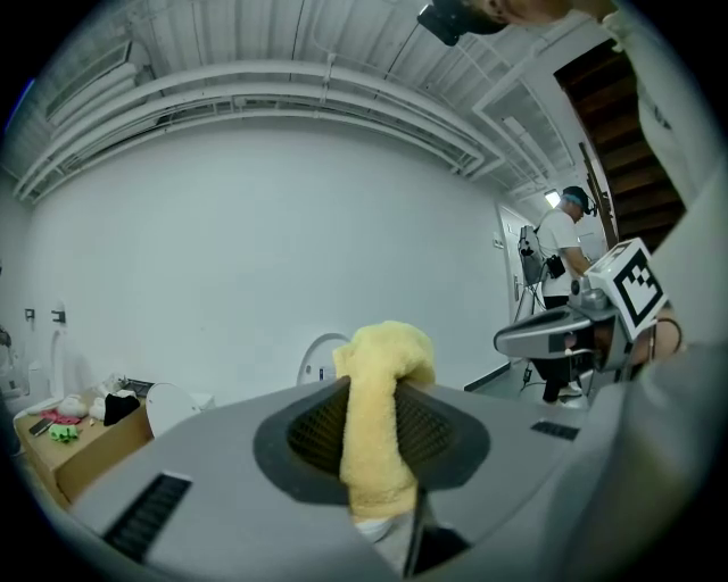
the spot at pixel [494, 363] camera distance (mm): 1461
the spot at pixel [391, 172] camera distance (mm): 1201
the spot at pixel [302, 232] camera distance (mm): 926
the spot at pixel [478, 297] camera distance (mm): 1412
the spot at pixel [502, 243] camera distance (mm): 1688
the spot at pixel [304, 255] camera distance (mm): 920
